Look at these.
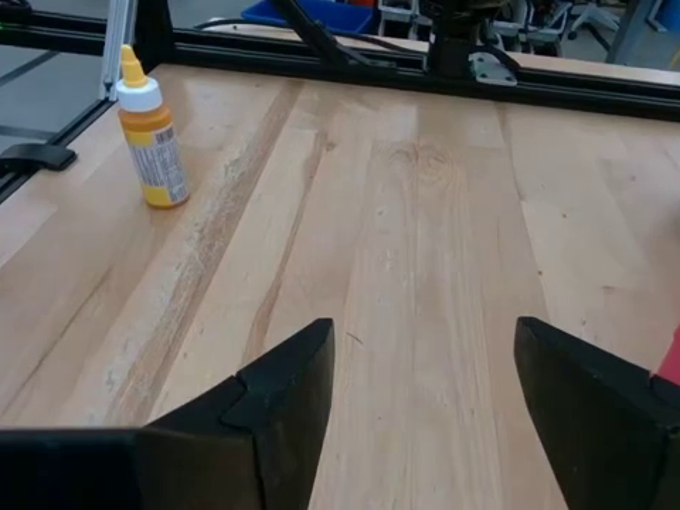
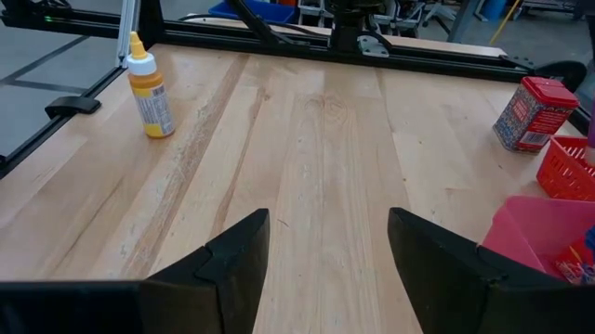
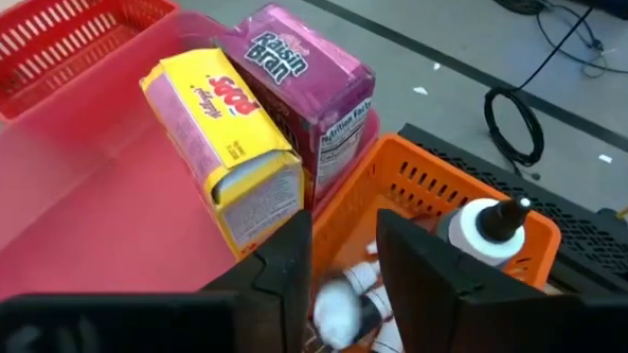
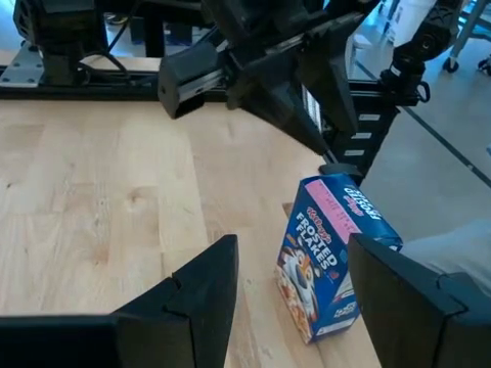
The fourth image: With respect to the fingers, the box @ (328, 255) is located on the right.
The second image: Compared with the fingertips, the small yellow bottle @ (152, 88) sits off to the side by 17.0 centimeters left.
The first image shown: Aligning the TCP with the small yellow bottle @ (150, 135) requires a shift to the left.
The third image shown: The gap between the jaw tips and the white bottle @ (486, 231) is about 6.8 centimeters.
